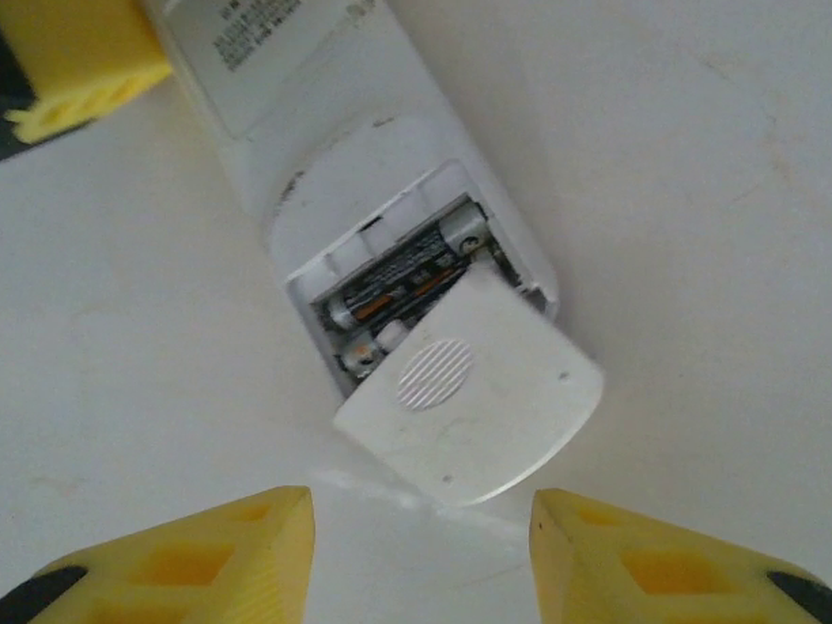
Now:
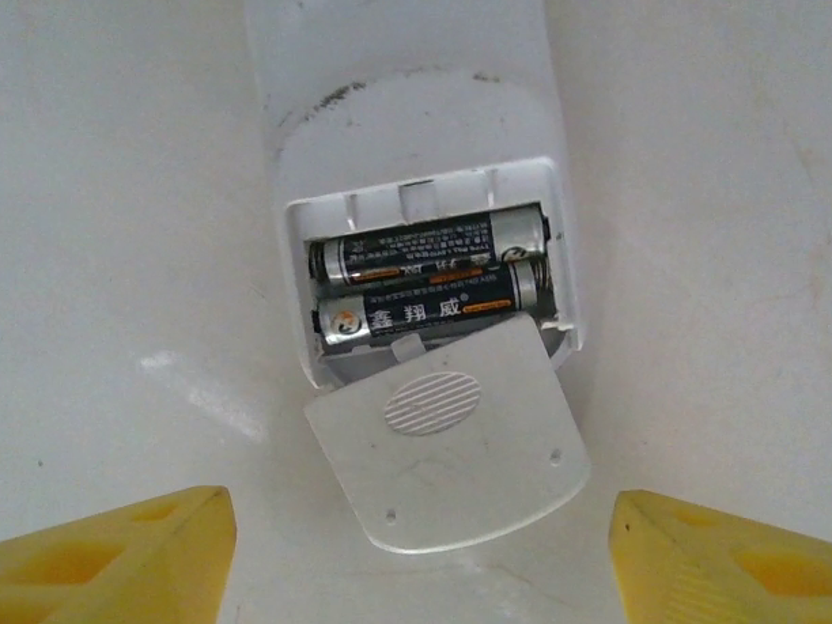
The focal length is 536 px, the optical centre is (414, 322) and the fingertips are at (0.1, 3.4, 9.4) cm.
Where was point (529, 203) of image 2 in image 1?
[461, 199]
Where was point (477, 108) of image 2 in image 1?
[386, 146]
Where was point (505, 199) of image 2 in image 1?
[439, 204]
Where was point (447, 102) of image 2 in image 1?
[364, 153]
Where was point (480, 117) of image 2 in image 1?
[390, 152]
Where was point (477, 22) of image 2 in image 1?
[361, 86]
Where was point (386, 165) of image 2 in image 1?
[340, 220]
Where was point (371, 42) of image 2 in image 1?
[298, 139]
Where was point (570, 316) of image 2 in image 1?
[528, 274]
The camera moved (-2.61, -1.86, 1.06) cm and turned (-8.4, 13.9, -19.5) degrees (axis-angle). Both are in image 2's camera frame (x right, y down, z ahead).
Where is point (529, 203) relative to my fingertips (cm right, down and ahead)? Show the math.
Match in image 1: (461, 199)
Lens distortion: small
With the camera's turn undone = (461, 199) rotated by (8.4, -13.9, 19.5) degrees = (386, 116)
Disparity in x = 386 - 529 = -143 px
Pixels from centre = 386 - 414 = -28 px
Depth = (focal length * move right - pixels from centre * move ahead) / disparity = (536 * (-2.61) - (-28) * 1.06) / (-143) = (-1398.96 - (-29.68)) / (-143) = -1369.28 / (-143) = 9.6 cm
Right of the camera = (x - centre x) * depth / focal length = (529 - 414) * 9.6 / 536 = 2.1 cm
Down from the camera = (y - centre y) * depth / focal length = (203 - 322) * 9.6 / 536 = -2.1 cm
From the fingertips = (right, down, depth) - fingertips = (2.1, -2.1, 9.6) - (0.1, 3.4, 9.4) = (2.0, -5.5, 0.2) cm
Between the fingers? no
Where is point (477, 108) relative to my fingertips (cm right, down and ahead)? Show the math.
Match in image 1: (386, 146)
Lens distortion: small
With the camera's turn undone = (386, 146) rotated by (8.4, -13.9, 19.5) degrees = (329, 26)
Disparity in x = 329 - 477 = -148 px
Pixels from centre = 329 - 414 = -85 px
Depth = (focal length * move right - pixels from centre * move ahead) / disparity = (536 * (-2.61) - (-85) * 1.06) / (-148) = (-1398.96 - (-90.1)) / (-148) = -1308.86 / (-148) = 8.8 cm
Right of the camera = (x - centre x) * depth / focal length = (477 - 414) * 8.8 / 536 = 1.0 cm
Down from the camera = (y - centre y) * depth / focal length = (108 - 322) * 8.8 / 536 = -3.5 cm
From the fingertips = (right, down, depth) - fingertips = (1.0, -3.5, 8.8) - (0.1, 3.4, 9.4) = (0.9, -6.9, -0.6) cm
Between the fingers? no
